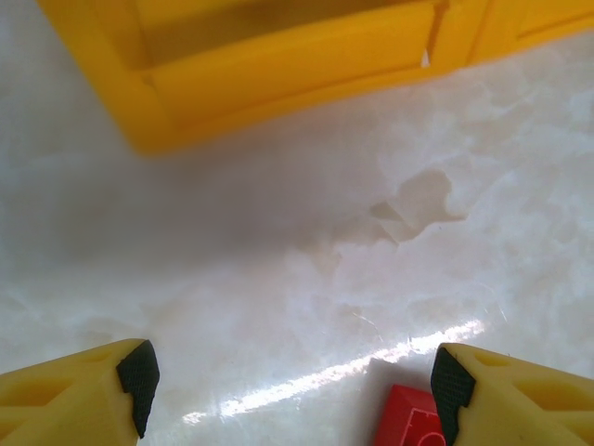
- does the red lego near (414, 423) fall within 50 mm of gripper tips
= Nope
